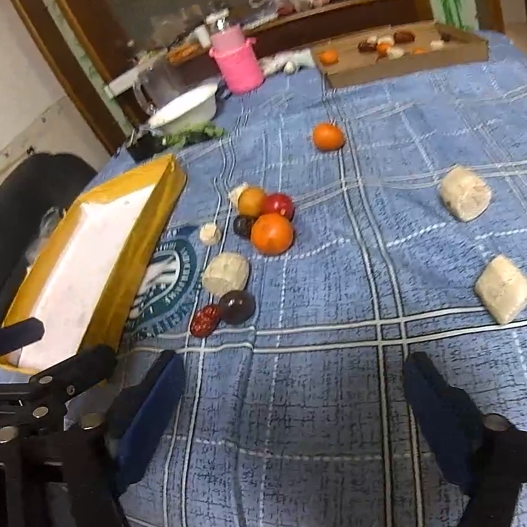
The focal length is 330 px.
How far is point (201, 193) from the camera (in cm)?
39.0
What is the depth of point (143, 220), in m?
0.333
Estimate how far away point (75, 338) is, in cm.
29.9
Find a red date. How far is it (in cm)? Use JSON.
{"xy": [205, 319], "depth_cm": 23.8}
